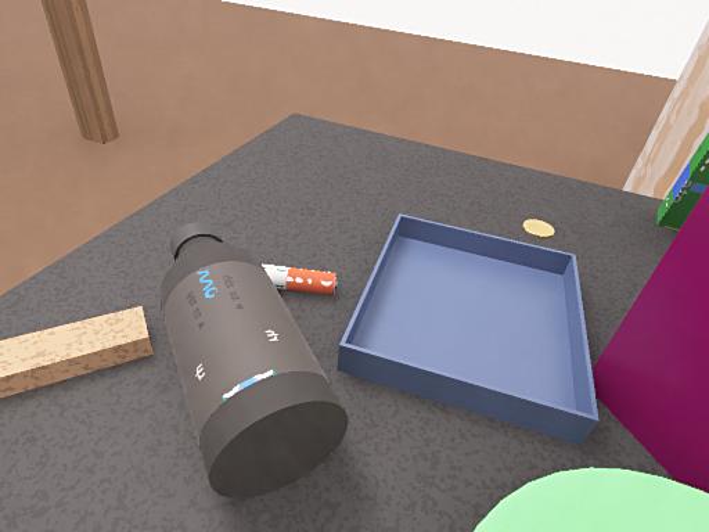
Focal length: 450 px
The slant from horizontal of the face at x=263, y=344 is 8 degrees.
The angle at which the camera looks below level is 38 degrees.
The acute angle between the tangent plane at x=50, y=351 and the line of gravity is 90 degrees.
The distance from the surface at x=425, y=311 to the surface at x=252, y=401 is 5.9 inches.
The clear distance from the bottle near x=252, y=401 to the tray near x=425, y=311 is 0.8 inches.
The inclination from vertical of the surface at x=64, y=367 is 1 degree.
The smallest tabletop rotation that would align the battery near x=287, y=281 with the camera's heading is 88 degrees.
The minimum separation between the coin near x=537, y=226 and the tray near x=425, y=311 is 1.9 inches.
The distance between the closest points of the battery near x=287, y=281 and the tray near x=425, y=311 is 0.8 inches.
